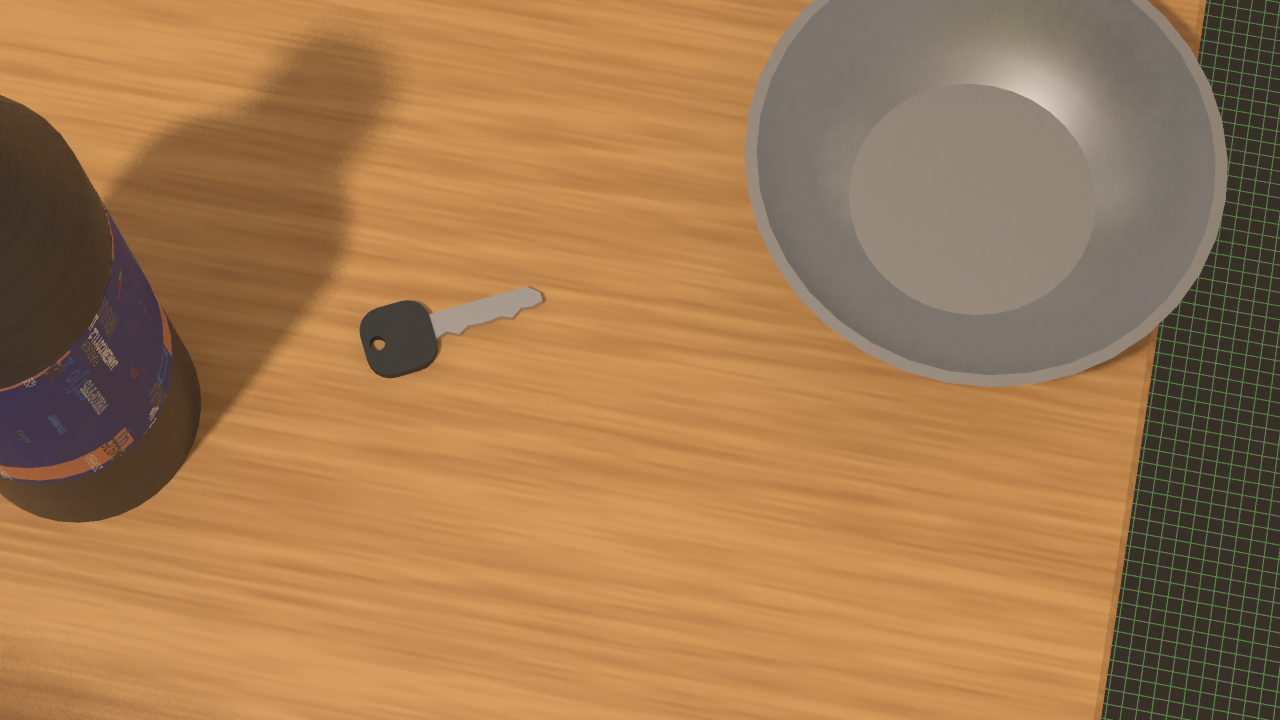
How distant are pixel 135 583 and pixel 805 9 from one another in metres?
0.22

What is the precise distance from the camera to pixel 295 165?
69.5cm

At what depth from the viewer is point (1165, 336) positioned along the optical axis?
5.149 ft

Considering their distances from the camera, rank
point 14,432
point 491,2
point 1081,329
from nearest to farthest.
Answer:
point 14,432, point 1081,329, point 491,2

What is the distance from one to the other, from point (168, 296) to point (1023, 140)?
226 millimetres

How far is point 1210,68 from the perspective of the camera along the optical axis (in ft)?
5.31

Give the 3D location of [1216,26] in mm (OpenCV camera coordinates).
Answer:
(355, -205, 1628)

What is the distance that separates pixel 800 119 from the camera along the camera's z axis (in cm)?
67.8

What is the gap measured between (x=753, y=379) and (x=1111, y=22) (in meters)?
0.13

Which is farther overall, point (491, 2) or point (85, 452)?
point (491, 2)

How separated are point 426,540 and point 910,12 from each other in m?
0.18

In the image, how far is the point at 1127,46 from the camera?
67.8cm

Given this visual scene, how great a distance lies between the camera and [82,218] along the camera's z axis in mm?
541

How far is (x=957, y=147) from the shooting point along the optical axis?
691 millimetres

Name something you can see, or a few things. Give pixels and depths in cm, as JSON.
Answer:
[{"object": "bowl", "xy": [986, 179], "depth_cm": 68.8}]

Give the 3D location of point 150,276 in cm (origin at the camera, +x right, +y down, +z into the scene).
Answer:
(-12.7, -2.2, 68.6)

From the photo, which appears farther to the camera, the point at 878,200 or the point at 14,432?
the point at 878,200

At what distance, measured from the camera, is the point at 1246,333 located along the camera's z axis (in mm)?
1570
